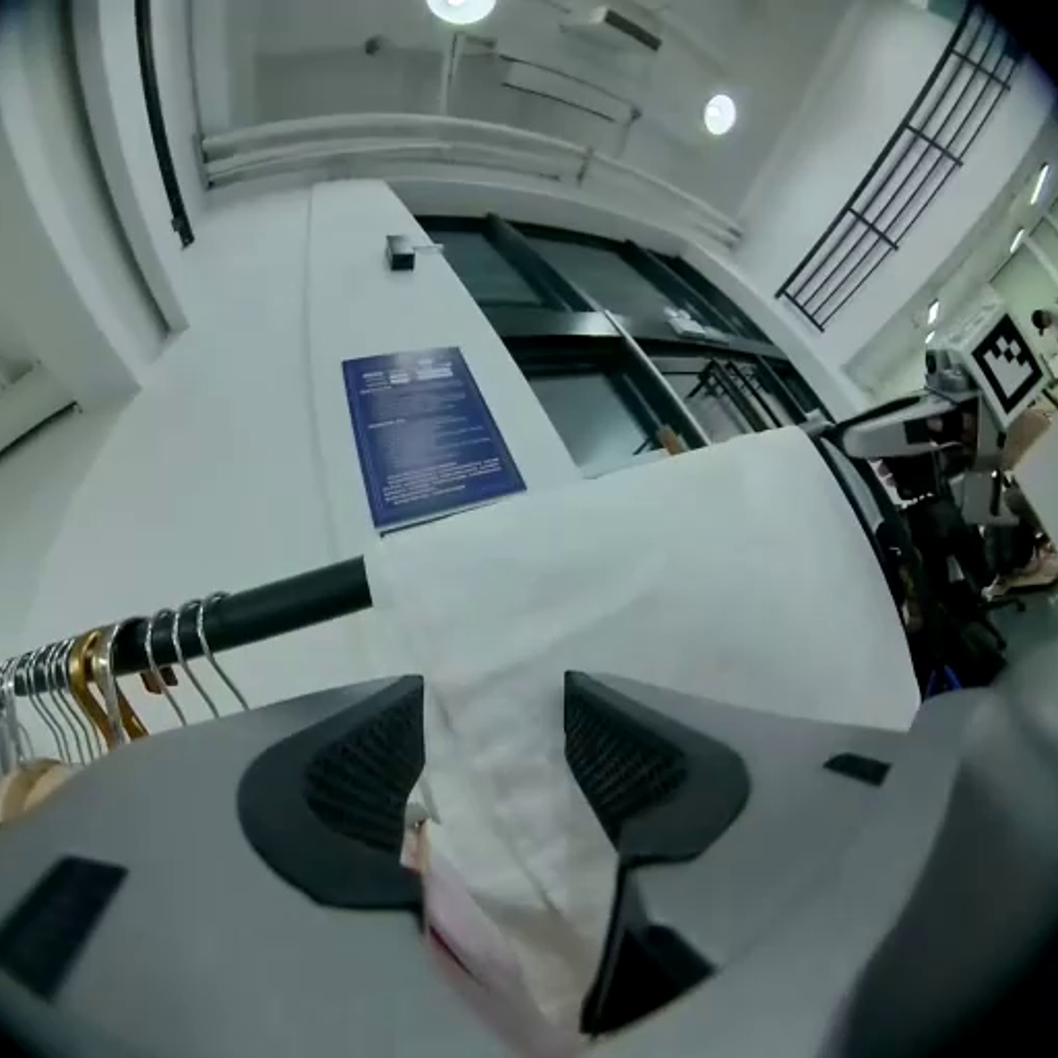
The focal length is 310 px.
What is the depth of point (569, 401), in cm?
141.5
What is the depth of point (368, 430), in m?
0.601
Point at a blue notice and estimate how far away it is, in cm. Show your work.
Position in the image: (434, 434)
Edges: (356, 449), (492, 415)
Size in pixels = √((492 − 356)² + (449 − 415)²) = 140 px
True size ≈ 29.9 cm
Depth = focal length × true size ÷ size in pixels = 310 × 29.9 ÷ 140 = 66.2 cm
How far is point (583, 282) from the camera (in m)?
2.194
